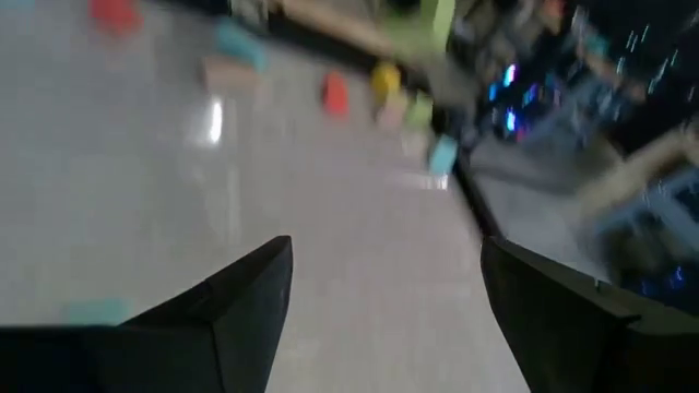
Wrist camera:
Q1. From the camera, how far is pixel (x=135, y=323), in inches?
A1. roughly 2.2 in

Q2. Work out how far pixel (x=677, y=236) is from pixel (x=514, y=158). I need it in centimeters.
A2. roughly 119.2 cm

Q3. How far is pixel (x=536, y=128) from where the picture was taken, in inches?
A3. roughly 118.5 in

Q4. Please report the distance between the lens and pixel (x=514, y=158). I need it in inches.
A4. roughly 120.3 in

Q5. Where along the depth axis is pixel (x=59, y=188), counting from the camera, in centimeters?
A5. roughly 24.0 cm

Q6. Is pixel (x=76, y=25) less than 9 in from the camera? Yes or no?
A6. no

